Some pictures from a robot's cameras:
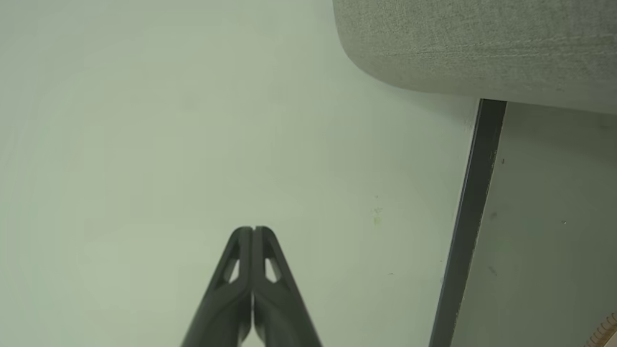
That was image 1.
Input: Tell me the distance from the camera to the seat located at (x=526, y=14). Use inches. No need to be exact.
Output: 7 inches
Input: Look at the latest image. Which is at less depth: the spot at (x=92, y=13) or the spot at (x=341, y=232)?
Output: the spot at (x=92, y=13)
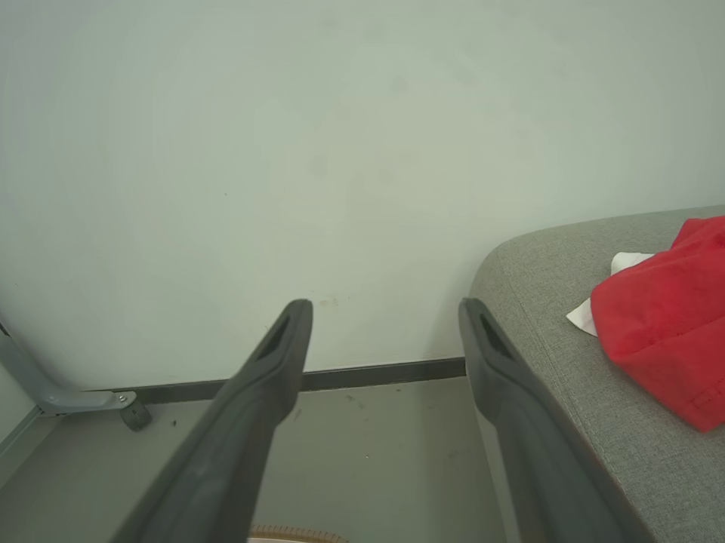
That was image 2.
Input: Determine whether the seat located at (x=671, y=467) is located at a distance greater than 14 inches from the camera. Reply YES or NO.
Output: NO
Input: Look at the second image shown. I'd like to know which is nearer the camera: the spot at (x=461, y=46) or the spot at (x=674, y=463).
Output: the spot at (x=674, y=463)
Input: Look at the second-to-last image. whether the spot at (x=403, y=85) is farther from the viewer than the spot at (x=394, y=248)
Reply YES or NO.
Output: NO
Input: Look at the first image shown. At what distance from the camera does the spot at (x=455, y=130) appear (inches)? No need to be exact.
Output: 26 inches
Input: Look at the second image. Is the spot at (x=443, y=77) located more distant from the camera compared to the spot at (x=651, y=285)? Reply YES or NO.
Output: YES
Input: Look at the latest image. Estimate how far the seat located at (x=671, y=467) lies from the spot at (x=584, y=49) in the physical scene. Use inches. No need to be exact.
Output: 19 inches
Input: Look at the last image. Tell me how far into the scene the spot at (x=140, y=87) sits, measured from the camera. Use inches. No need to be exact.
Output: 21 inches
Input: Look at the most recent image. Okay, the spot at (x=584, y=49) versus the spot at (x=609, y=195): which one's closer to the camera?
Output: the spot at (x=584, y=49)
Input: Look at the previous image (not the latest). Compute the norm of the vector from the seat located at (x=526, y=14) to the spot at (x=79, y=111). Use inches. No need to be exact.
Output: 21 inches
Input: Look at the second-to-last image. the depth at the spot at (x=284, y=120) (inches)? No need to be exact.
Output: 23 inches
